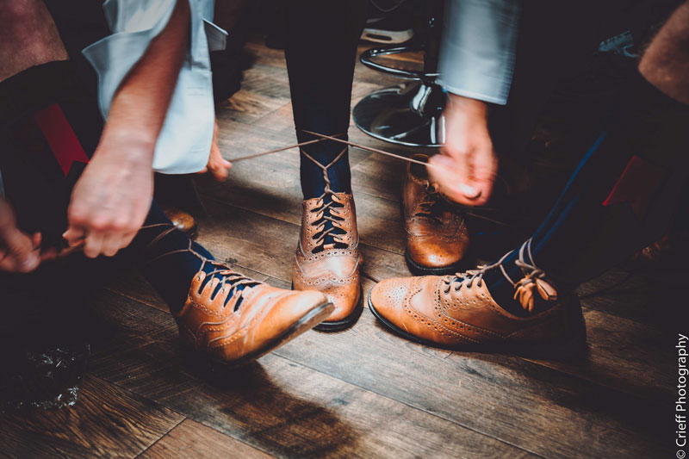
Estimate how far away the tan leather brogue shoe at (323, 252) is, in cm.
86.6
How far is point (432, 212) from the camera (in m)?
0.937
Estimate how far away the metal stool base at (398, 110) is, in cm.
146.1
